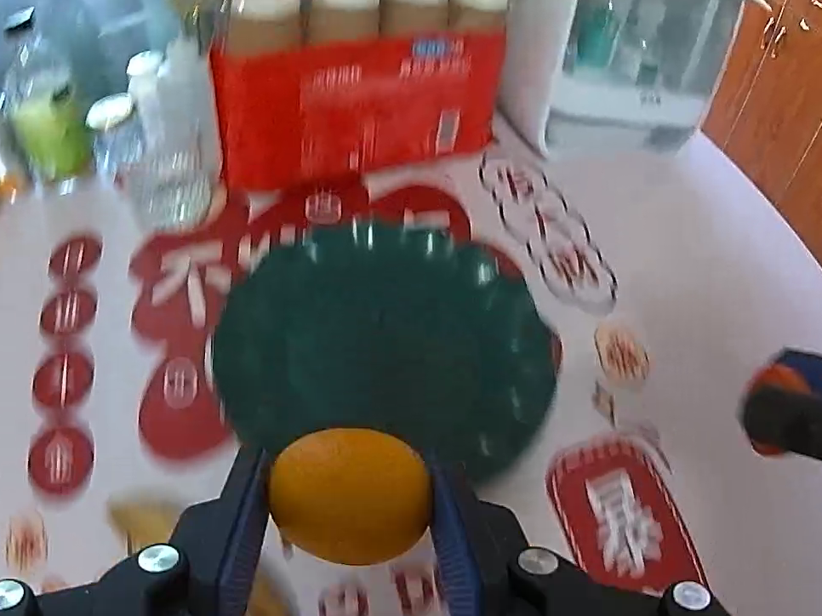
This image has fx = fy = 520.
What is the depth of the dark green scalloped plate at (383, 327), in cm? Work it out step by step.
True span ≈ 24.3 cm
Edge pixels: (220, 320), (554, 371)
Span in the image = sqrt((554 - 220)^2 + (371 - 320)^2) = 338 px
Distance = focal length * true span / span in the image = 520 * 24.3 / 338 = 37.4 cm
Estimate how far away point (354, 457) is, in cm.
11.1
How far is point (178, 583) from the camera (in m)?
0.08
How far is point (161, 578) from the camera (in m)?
0.07
